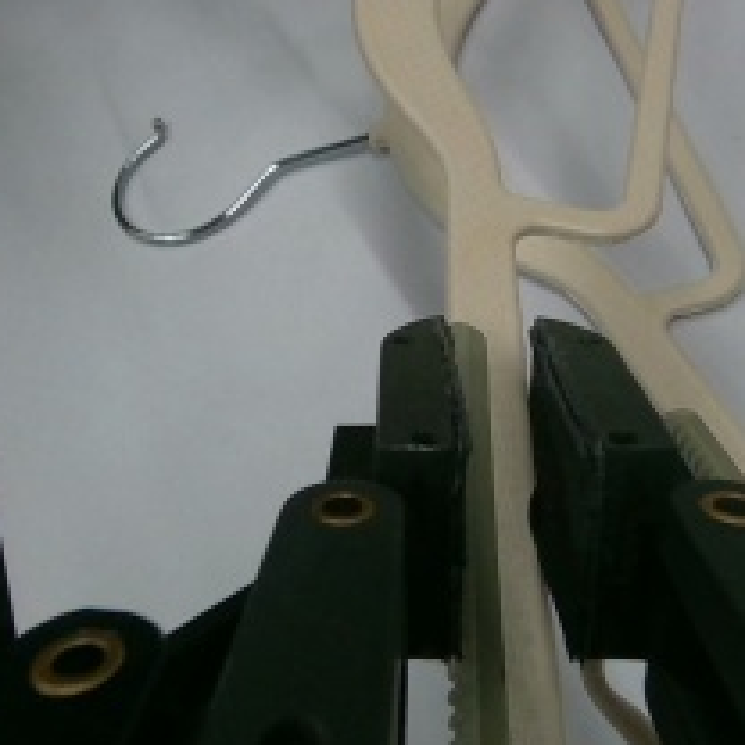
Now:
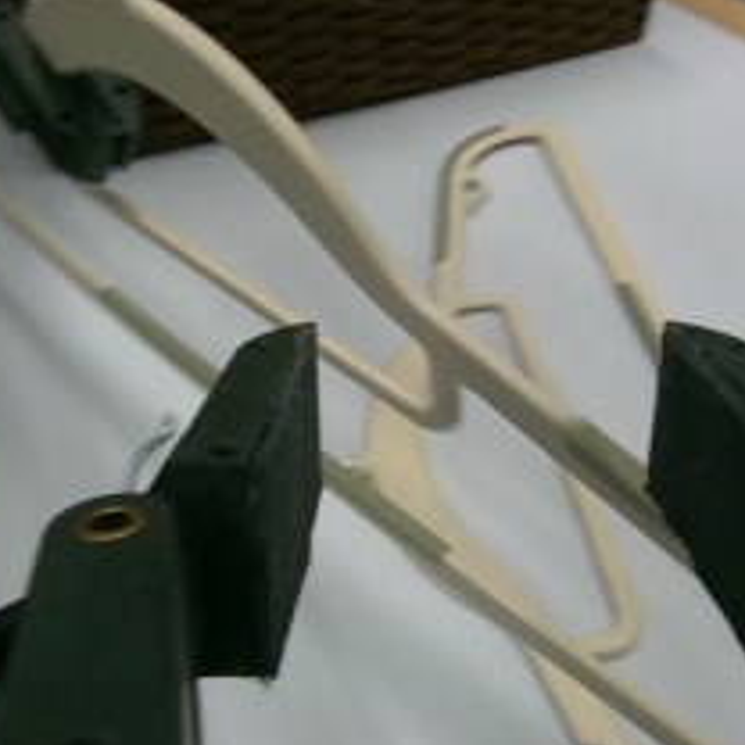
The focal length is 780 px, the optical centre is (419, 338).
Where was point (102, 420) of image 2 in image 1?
[89, 137]
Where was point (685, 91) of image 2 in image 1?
out of view
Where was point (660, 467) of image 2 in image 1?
on the gripper
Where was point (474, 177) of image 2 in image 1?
out of view
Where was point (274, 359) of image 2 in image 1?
on the gripper
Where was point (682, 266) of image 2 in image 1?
out of view
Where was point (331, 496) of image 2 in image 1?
[344, 175]
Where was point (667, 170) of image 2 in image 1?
out of view
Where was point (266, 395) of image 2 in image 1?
on the gripper
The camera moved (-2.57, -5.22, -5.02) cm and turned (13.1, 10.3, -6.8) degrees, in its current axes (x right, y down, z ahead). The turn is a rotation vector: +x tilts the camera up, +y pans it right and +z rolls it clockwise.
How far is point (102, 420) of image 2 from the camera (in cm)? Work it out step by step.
In image 1: (89, 137)
Lens distortion: small
Without the rotation = (89, 137) rotated by (-13.1, -10.3, 6.8) degrees = (-56, 262)
Shift in x = -56 - 102 = -158 px
Pixels from centre = -56 - 419 = -475 px
Depth = (focal length * move right - pixels from centre * move ahead) / shift = (780 * (-2.57) - (-475) * (-5.02)) / (-158) = (-2004.6 - 2384.5) / (-158) = -4389.1 / (-158) = 27.8 cm
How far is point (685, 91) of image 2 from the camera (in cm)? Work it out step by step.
In image 1: out of view, so can't triangulate
Estimated depth ~ 45.9 cm
